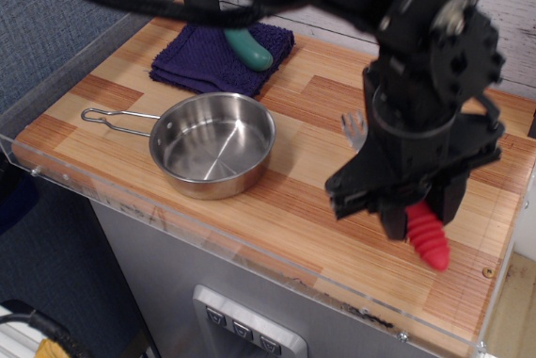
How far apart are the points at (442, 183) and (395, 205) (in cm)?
3.1
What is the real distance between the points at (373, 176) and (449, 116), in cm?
5.9
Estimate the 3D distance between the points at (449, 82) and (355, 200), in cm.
10.5
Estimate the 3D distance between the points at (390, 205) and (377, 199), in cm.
0.8
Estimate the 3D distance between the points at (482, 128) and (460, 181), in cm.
3.1
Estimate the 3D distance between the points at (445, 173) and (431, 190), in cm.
4.0
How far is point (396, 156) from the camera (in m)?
0.290
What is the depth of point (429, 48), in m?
0.216
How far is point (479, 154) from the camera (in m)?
0.323
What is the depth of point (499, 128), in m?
0.310
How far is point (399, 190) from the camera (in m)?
0.321
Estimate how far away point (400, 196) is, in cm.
31.5
